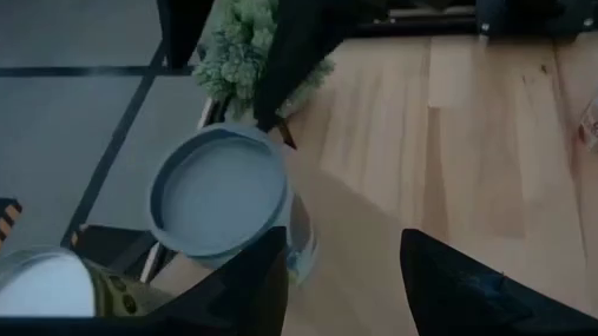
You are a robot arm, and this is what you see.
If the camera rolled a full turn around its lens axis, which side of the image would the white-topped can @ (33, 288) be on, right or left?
Left.

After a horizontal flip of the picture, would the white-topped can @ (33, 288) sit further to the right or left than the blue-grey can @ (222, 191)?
Right.

